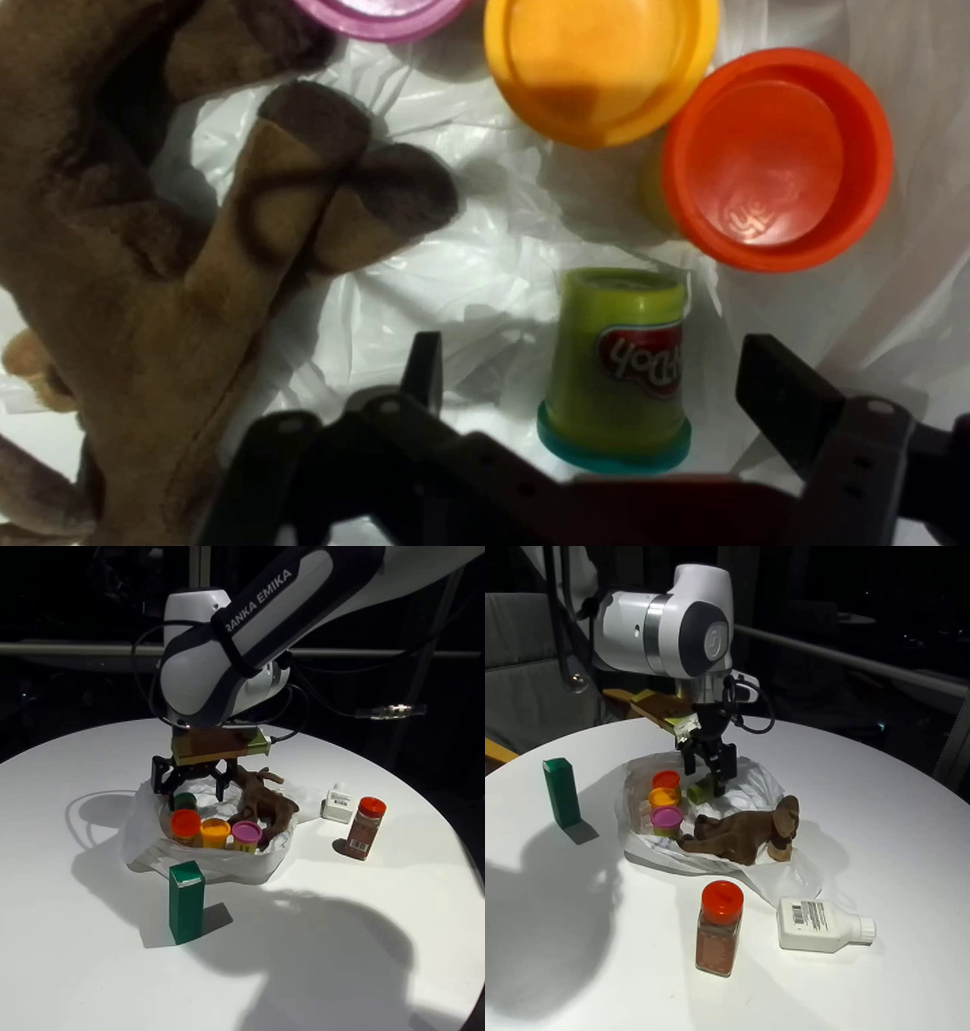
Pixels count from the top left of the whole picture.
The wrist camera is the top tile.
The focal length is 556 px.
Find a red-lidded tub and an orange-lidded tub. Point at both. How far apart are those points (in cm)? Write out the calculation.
Red-lidded tub: at (766, 164), depth ≈ 13.2 cm
Orange-lidded tub: at (599, 63), depth ≈ 12.6 cm
Difference across the image ≈ 4.6 cm
Depth difference = 13.2 - 12.6 = 0.6 cm
Straight-line distance = √(difference across the image² + depth difference²) = √(4.6² + 0.6²) = 4.6 cm
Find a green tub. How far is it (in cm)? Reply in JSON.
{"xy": [620, 364], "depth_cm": 16.2}
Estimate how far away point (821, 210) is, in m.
0.133
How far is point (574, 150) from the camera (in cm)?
18.0
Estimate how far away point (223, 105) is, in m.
0.172
